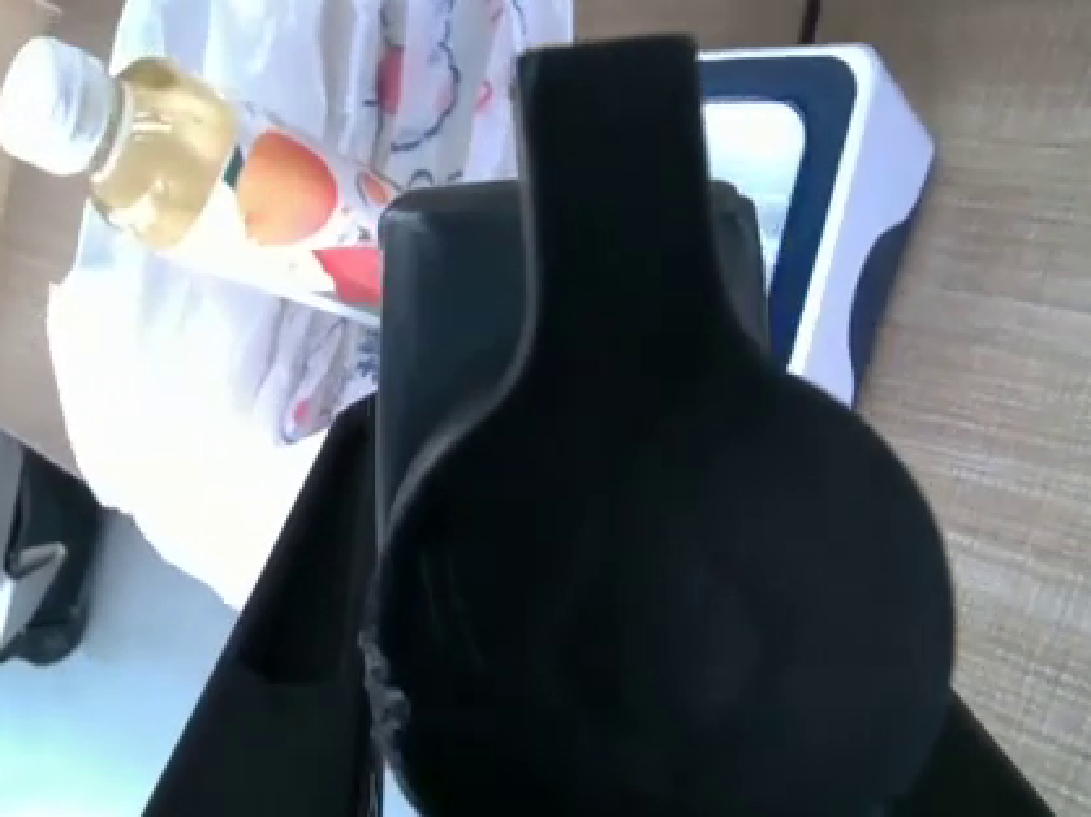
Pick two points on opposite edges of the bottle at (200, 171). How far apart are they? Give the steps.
Actual size ≈ 6.0 cm
Edges: (159, 252), (237, 102)
Size in pixels = √((237 − 159)² + (252 − 102)²) = 169 px
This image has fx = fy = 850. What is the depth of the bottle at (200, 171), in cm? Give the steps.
Distance = focal length × actual size ÷ size in pixels = 850 × 6.0 ÷ 169 = 30.2 cm
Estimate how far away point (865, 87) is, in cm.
22.0
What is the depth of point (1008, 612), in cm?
23.8
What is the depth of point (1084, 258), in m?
0.240
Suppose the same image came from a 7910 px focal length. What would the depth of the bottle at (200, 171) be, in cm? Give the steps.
Distance = focal length × actual size ÷ size in pixels = 7910 × 6.0 ÷ 169 = 280.8 cm
